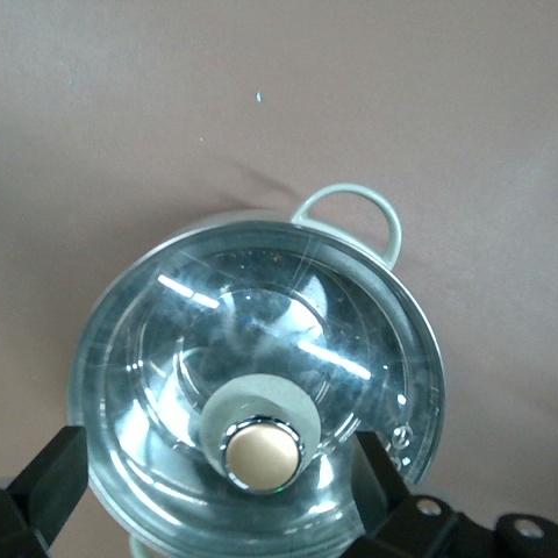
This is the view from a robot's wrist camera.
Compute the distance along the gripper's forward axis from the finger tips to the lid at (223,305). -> About 16.9 cm.
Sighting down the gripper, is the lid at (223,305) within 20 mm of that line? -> No.
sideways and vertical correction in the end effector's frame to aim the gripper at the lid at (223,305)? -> Left by 0.8 cm, up by 3.2 cm.
